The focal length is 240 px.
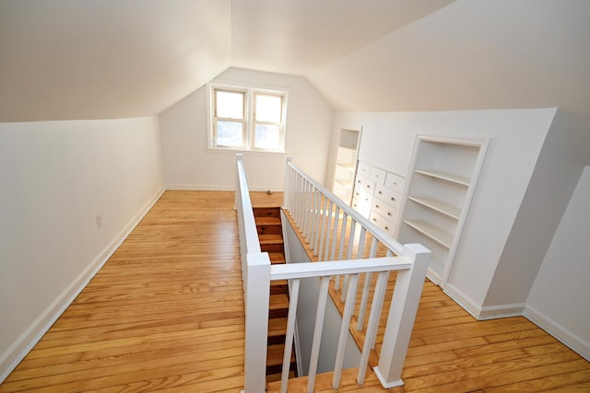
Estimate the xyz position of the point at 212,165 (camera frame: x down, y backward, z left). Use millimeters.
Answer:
(-601, -4652, 1581)

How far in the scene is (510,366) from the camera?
1575 millimetres

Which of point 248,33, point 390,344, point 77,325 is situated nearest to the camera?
point 390,344

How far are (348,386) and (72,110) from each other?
97.3 inches

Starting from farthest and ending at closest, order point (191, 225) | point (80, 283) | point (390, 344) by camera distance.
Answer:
point (191, 225) > point (80, 283) > point (390, 344)

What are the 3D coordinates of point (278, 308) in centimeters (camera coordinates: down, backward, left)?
(122, -264, 18)

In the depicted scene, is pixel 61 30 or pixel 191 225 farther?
pixel 191 225

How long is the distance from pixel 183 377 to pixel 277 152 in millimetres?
3895

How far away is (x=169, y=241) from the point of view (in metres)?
2.82

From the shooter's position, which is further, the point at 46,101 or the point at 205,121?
the point at 205,121

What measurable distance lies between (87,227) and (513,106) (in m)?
3.53

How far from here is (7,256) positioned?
1331mm

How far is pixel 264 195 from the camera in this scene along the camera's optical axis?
4.53 m

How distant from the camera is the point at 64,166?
5.92 ft

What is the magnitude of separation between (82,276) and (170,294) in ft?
2.38

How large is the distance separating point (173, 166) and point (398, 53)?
403 centimetres

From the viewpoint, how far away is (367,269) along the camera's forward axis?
1057 mm

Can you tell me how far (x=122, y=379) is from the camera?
4.39 ft

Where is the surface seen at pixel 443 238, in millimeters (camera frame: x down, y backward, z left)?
(428, -2451, -1503)

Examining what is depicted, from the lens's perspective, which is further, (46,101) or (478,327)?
(478,327)

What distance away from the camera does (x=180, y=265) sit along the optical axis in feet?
7.83

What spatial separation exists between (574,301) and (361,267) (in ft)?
6.48

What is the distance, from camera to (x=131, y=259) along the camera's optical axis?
2.43 meters
